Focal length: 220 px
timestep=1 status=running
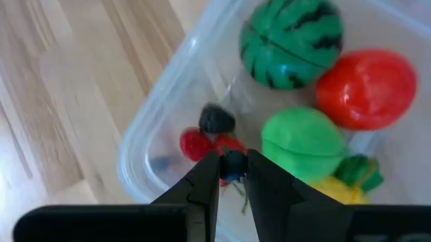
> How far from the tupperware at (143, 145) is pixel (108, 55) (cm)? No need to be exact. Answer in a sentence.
The estimated distance from the tupperware at (143, 145) to pixel (108, 55) is 8 centimeters.
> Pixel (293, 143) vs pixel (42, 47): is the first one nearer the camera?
Yes.
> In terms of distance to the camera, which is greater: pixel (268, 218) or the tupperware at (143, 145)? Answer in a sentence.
Depth comparison of pixel (268, 218) and the tupperware at (143, 145): the farther is the tupperware at (143, 145).
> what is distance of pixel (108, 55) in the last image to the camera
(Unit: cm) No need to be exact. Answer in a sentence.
The scene depth at pixel (108, 55) in the last image is 19 centimeters.
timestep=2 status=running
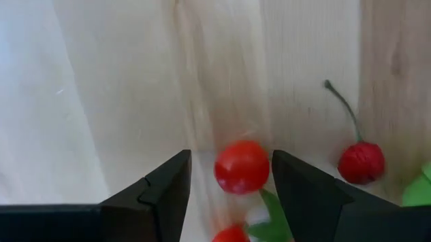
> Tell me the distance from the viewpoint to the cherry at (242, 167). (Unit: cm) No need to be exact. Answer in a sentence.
The range from the camera to the cherry at (242, 167) is 10 centimeters.
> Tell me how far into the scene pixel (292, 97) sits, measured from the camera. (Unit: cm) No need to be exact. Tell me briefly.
Looking through the camera, pixel (292, 97) is about 11 centimeters away.
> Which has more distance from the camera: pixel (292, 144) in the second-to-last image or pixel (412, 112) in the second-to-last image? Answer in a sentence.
Between pixel (412, 112) in the second-to-last image and pixel (292, 144) in the second-to-last image, the object deeper in the scene is pixel (412, 112) in the second-to-last image.
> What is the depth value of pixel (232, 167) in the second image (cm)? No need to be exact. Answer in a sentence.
From the lens, pixel (232, 167) in the second image is about 10 centimeters away.
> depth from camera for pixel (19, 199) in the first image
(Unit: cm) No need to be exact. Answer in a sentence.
Along the camera's viewing axis, pixel (19, 199) in the first image is 20 centimeters out.
